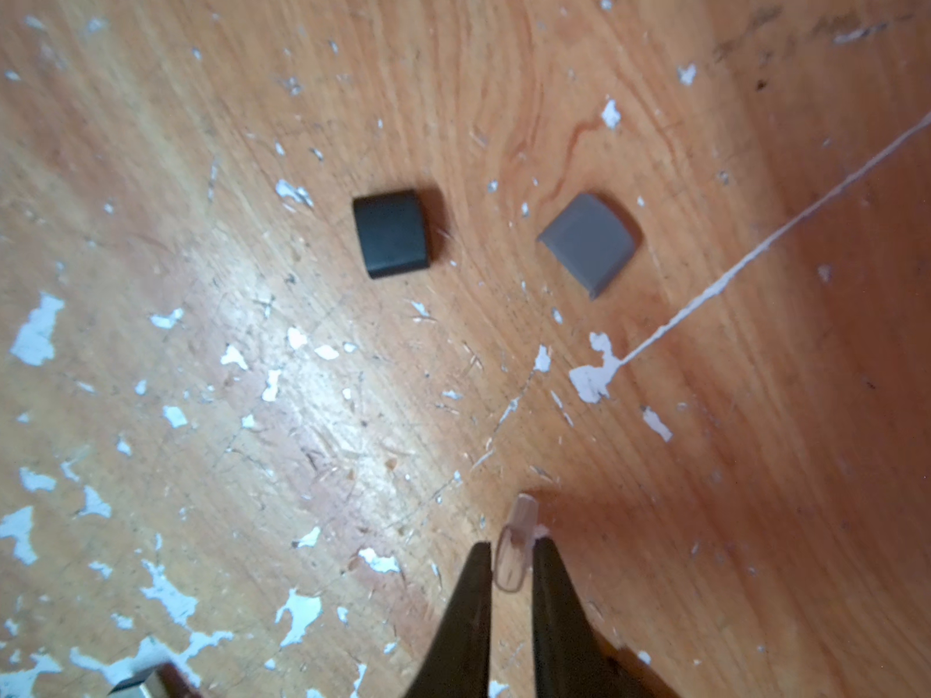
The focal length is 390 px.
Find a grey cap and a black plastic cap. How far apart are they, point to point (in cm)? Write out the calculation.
Grey cap: pixel (589, 241), depth: about 8.8 cm
Black plastic cap: pixel (387, 214), depth: about 8.7 cm
Gap in the image plane: about 4.5 cm
Depth gap = 8.8 - 8.7 = 0.1 cm
Straight-line distance = sqrt(gap in the image plane^2 + depth gap^2) = sqrt(4.5^2 + 0.1^2) = 4.5 cm
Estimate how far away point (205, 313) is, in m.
0.099
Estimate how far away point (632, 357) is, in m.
0.101
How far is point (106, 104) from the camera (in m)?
0.090
